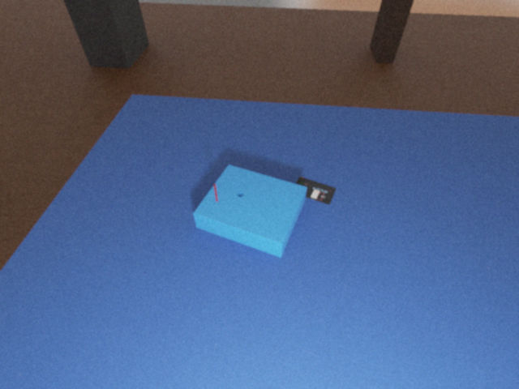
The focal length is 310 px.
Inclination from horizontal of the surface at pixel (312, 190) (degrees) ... 0
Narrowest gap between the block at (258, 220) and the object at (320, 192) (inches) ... 0.5
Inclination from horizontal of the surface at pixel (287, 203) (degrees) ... 0
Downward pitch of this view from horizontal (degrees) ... 47
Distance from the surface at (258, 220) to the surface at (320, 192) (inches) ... 7.0
